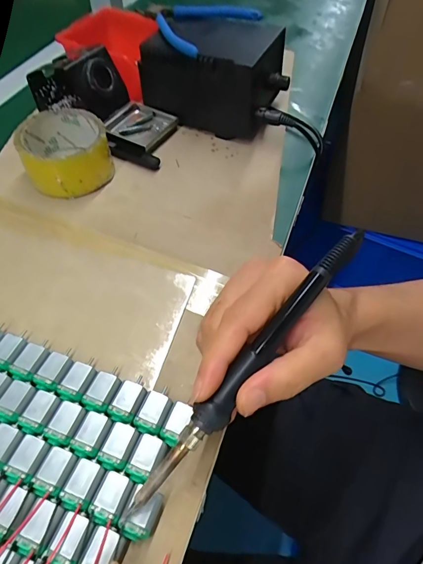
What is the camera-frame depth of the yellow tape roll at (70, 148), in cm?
39.1
